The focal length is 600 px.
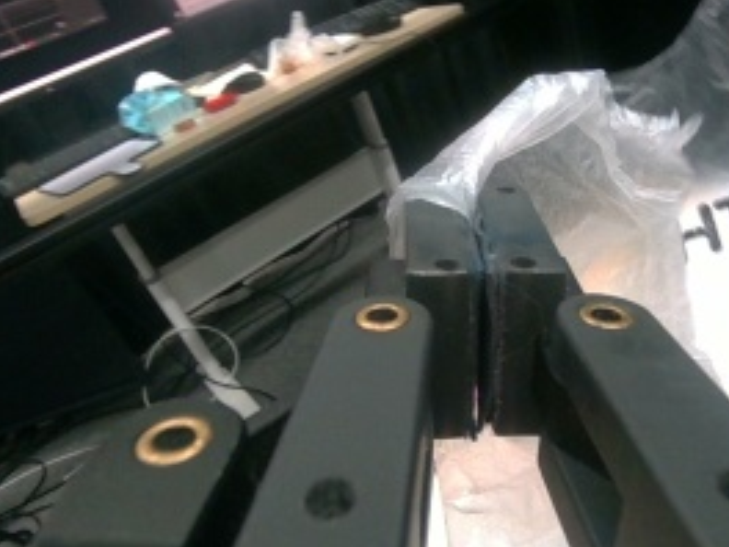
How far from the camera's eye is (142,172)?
105.1cm

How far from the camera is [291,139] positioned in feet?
5.620

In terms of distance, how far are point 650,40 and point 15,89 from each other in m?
1.346

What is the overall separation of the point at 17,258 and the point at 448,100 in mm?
1797

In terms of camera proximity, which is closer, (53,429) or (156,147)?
(156,147)

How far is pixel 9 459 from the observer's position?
1.814m

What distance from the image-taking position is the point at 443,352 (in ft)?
0.296

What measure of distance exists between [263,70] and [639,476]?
1.471 m

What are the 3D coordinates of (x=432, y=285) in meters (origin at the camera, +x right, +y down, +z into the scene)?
(0.010, 0.002, 0.088)

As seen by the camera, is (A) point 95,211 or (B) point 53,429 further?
(B) point 53,429

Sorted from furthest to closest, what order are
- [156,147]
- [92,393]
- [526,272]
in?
[92,393], [156,147], [526,272]

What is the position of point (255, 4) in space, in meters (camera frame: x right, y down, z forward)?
(-0.268, -0.674, 1.525)

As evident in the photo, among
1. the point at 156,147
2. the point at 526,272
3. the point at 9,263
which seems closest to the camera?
the point at 526,272

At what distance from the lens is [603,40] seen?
1.335 metres

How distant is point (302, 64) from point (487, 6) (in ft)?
1.369

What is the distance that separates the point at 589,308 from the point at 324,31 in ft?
5.039

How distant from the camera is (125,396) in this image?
5.773ft

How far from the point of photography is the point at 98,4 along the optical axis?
4.451 feet

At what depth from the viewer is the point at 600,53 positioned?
1360 millimetres

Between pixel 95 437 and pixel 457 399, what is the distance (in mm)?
1898

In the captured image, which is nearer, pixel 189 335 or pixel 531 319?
pixel 531 319

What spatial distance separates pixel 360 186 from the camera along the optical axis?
6.110 ft

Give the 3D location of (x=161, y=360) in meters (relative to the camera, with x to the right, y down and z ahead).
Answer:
(-0.542, 0.235, 1.691)
